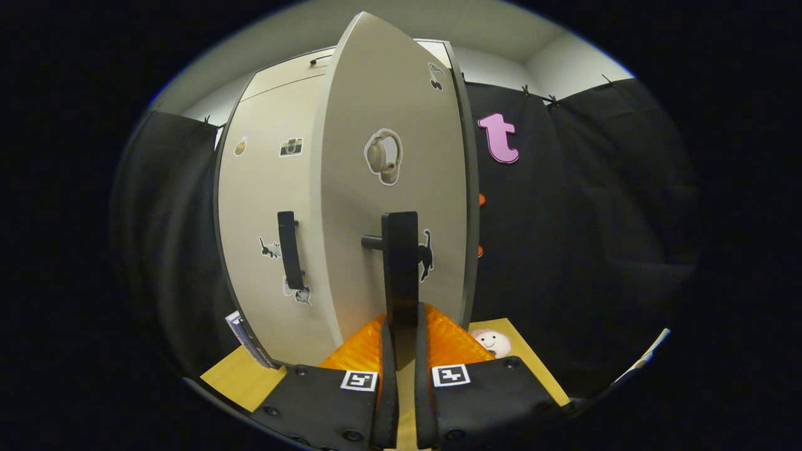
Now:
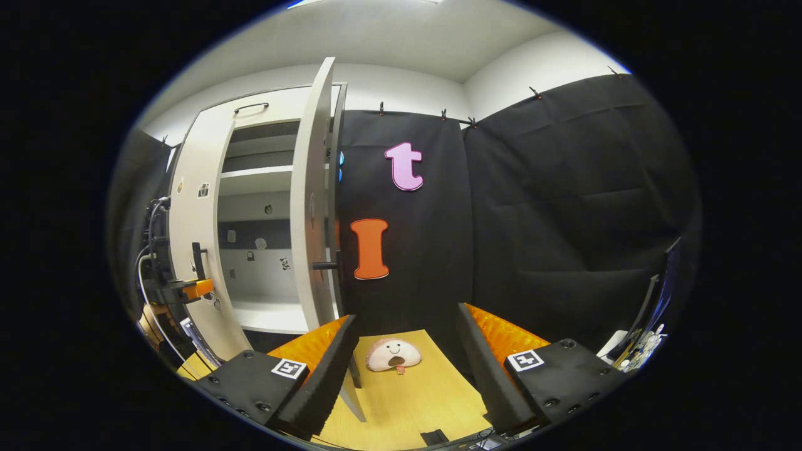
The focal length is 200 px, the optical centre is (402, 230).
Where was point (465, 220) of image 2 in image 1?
[559, 200]
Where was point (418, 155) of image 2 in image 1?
[511, 127]
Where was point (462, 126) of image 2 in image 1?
[545, 103]
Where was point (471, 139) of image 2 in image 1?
[556, 117]
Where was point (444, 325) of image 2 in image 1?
[531, 313]
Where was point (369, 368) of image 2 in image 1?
hidden
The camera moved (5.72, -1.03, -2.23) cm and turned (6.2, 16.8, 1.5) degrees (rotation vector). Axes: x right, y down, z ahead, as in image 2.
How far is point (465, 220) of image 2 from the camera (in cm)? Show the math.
Match in image 1: (559, 200)
Lens distortion: too large to triangulate
Depth by eye ≈ 32.2 cm
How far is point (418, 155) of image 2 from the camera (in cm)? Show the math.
Match in image 1: (511, 127)
Lens distortion: too large to triangulate
Depth by eye ≈ 29.3 cm
